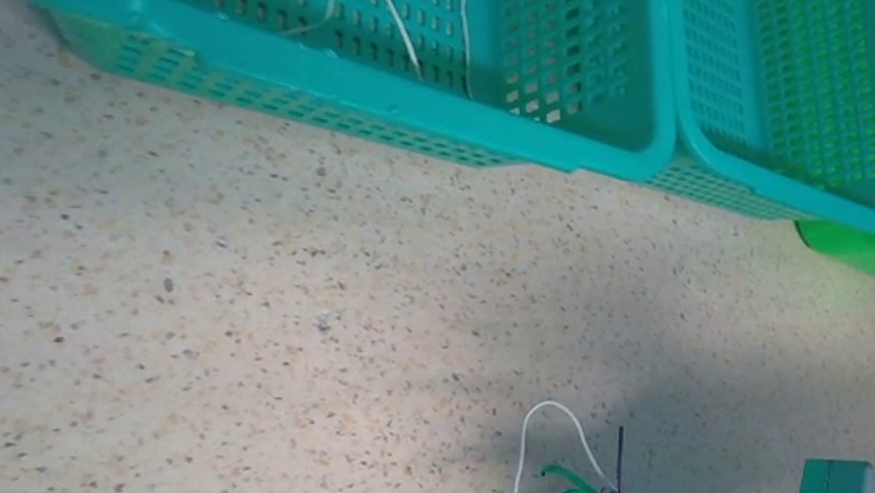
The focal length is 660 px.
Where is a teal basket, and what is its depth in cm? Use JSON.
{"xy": [565, 9], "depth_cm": 33.9}
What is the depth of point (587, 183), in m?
0.414
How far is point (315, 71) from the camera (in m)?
0.195
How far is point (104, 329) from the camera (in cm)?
24.0
